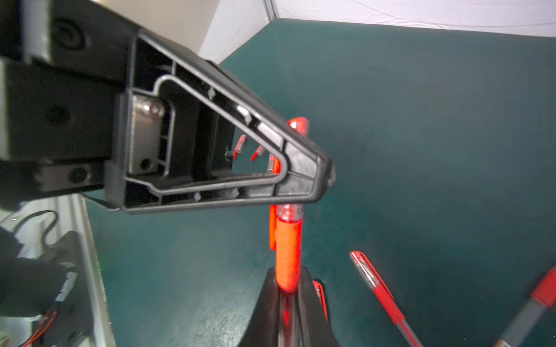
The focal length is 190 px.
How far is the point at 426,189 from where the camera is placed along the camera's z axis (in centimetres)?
23.8

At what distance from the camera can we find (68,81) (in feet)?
0.221

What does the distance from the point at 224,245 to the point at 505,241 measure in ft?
1.018

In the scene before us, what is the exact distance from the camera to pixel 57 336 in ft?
0.797

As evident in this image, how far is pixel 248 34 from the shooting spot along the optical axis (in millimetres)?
643

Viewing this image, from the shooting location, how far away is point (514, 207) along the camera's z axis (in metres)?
0.205

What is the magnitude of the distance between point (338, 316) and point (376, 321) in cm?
3.5

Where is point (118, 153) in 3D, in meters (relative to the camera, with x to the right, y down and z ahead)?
(-0.070, -0.007, 0.082)

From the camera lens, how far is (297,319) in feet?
0.212

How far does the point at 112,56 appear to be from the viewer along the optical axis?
2.87 inches

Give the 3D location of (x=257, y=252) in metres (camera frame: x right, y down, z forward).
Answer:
(-0.033, 0.099, 0.250)

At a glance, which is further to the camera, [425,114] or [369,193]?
[425,114]

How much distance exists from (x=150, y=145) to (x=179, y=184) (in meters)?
0.020

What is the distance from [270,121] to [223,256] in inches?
9.27

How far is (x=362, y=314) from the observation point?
190mm

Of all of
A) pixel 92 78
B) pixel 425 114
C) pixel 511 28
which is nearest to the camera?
pixel 92 78

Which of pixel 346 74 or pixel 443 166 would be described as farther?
pixel 346 74
